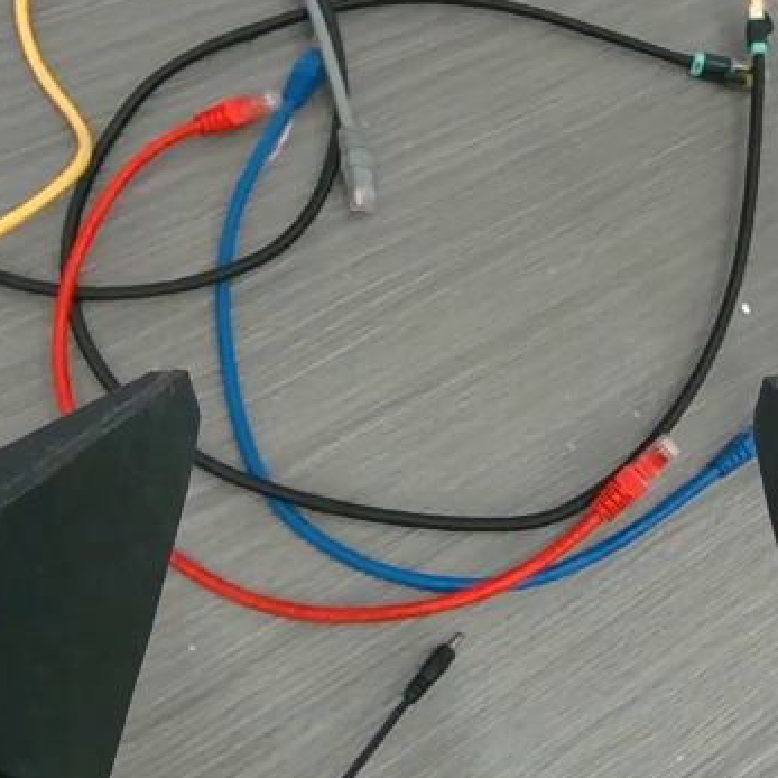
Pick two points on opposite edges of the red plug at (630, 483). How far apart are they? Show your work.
Physical size ≈ 4.2 cm
Edges: (597, 511), (675, 446)
Size in the image = √((675 - 597)² + (511 - 446)²) = 102 px
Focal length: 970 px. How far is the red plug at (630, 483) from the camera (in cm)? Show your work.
Distance from the camera = focal length × physical size / size in the image = 970 × 4.2 / 102 = 39.9 cm
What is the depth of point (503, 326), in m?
0.45
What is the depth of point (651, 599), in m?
0.41
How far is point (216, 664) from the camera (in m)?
0.37
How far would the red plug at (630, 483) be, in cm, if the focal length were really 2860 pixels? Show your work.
Distance from the camera = focal length × physical size / size in the image = 2860 × 4.2 / 102 = 117.8 cm
